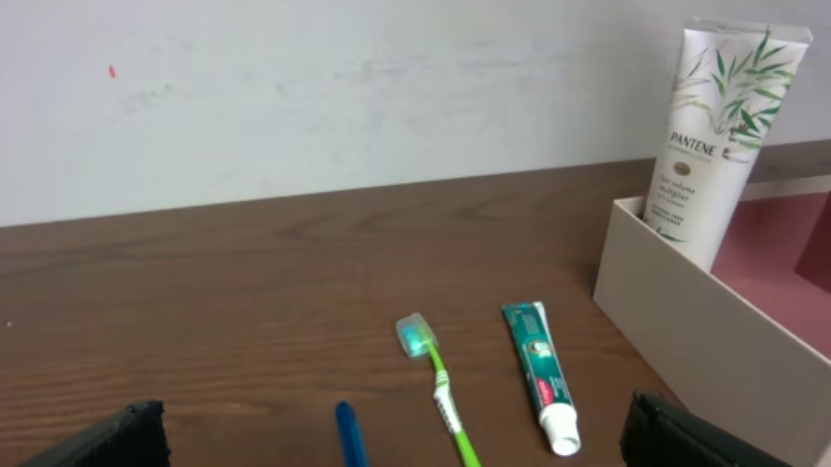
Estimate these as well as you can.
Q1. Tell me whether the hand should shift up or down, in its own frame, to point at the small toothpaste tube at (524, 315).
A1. It's down in the gripper's frame.

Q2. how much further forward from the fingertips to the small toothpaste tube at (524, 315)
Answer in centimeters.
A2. 23.8 cm from the fingertips.

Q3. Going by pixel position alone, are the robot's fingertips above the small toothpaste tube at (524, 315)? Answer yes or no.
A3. No.

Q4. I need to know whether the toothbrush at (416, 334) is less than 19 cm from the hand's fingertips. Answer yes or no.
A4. no

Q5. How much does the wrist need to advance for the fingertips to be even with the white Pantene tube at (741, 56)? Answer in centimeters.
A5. The white Pantene tube at (741, 56): 20.9 cm.

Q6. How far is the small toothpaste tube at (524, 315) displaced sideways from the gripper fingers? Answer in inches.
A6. Around 4.2 in to the right.

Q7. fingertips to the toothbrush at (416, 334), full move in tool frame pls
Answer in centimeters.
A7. Using the gripper's own axes, the move from the fingertips to the toothbrush at (416, 334) is 2.3 cm to the right, 14.3 cm down and 22.8 cm forward.

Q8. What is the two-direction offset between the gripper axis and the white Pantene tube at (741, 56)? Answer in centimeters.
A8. It's 19.4 cm to the right and 5.4 cm up in the gripper's frame.

